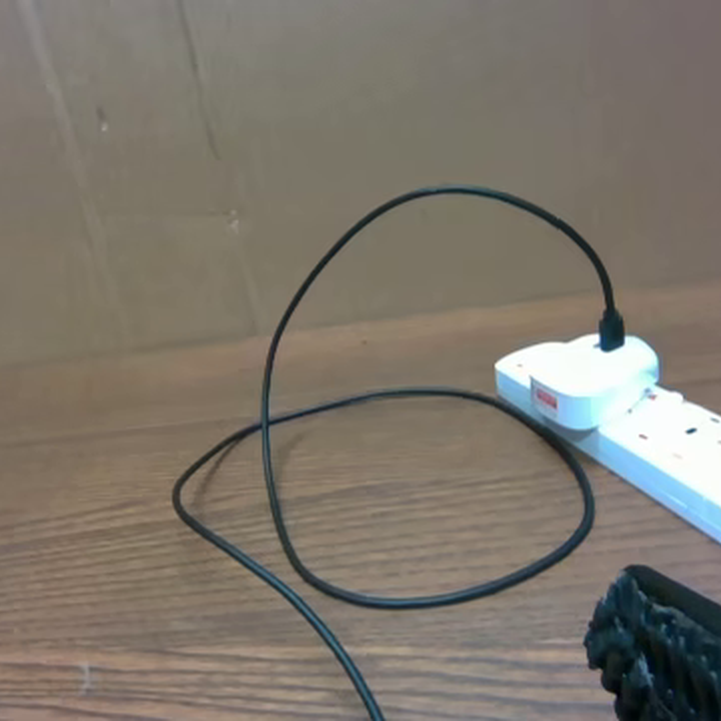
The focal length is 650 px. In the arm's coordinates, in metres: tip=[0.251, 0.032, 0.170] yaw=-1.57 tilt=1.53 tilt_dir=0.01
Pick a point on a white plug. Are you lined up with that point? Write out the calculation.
White plug: pixel (573, 381)
Going straight down, the gripper lands: below the picture
Offset right in the picture ≈ 0.132 m
Offset up in the picture ≈ 0.258 m
Picture right, in the arm's axes = (cos(yaw), sin(yaw)) = (cos(-1.57), sin(-1.57)) = (0.001, -1.000)
Picture up, in the arm's axes = (-sin(yaw), cos(yaw)) = (1.000, 0.001)
Move = offset right * picture right + offset up * picture up = 0.132 * (0.001, -1.000) + 0.258 * (1.000, 0.001) = (0.258, -0.132) m
New position = tip + move = (0.251, 0.032) + (0.258, -0.132) = (0.509, -0.100) m
Distance to move = sqrt(0.258^2 + (-0.132)^2) = 0.290 m
Lined up (within 0.02 m)? 0.290 >= 0.02, so no
